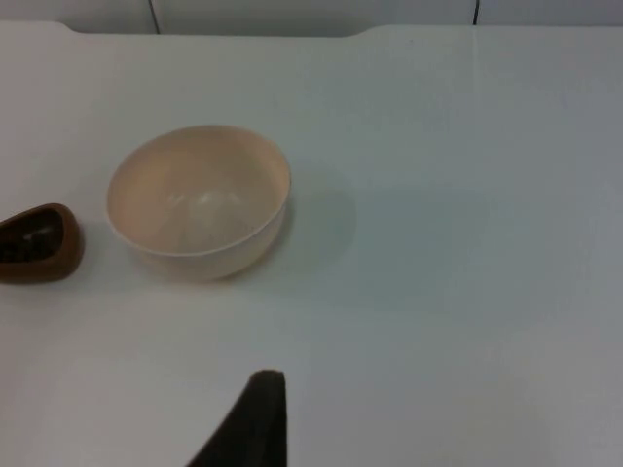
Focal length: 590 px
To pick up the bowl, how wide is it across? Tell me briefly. About 14.0 centimeters, judging by the image.
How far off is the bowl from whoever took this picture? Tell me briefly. 54.3 centimeters, roughly.
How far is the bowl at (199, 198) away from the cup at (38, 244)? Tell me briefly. 14.1 centimeters or so.
